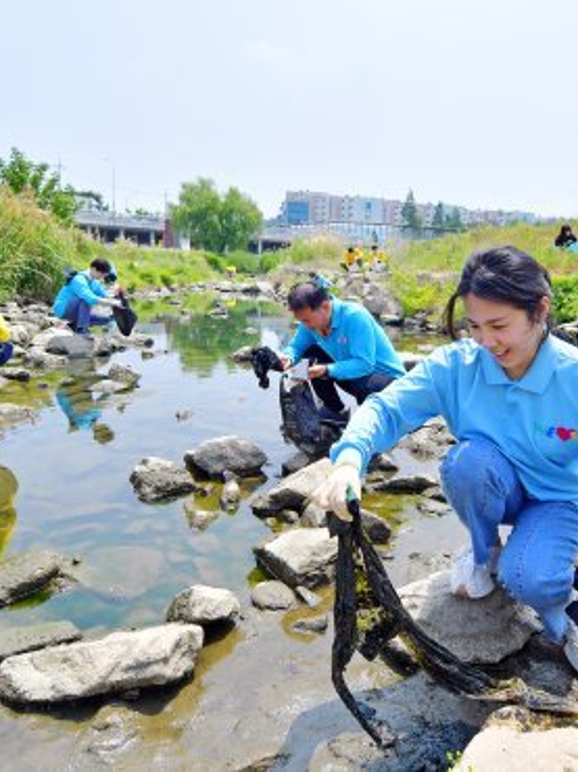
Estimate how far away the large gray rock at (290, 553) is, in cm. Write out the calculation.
Endpoints: (253, 551), (336, 551)
Physical size ≈ 37.3 cm
Apparent size = 336 − 253 = 83 px
Focal length ≈ 700 px
Depth = focal length × physical size / apparent size = 700 × 37.3 / 83 = 314.6 cm
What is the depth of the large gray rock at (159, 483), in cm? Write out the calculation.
Endpoints: (129, 481), (195, 481)
Physical size ≈ 39.4 cm
Apparent size = 195 − 129 = 66 px
Depth = focal length × physical size / apparent size = 700 × 39.4 / 66 = 417.9 cm
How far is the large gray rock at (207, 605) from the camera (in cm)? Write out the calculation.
Endpoints: (170, 603), (239, 612)
Physical size ≈ 26.9 cm
Apparent size = √((239 − 170)² + (612 − 603)²) = 70 px
Depth = focal length × physical size / apparent size = 700 × 26.9 / 70 = 269.0 cm
